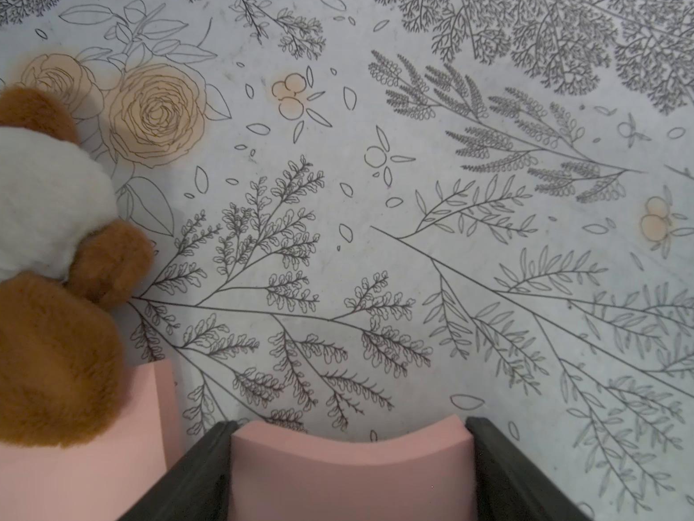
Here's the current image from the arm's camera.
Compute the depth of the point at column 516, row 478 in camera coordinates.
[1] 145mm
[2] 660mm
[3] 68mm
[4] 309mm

3

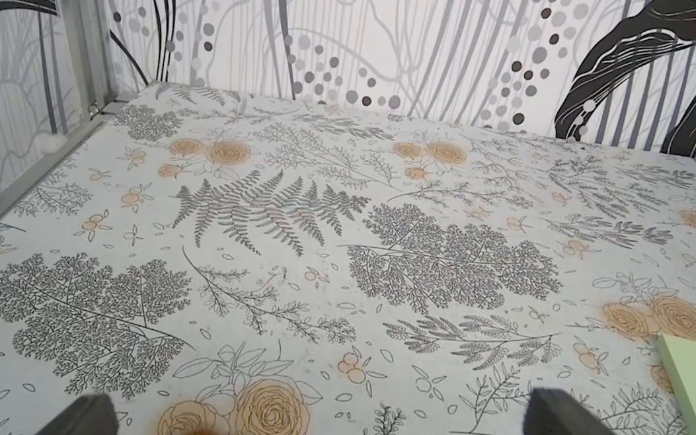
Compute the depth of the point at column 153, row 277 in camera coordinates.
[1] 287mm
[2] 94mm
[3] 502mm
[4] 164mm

1

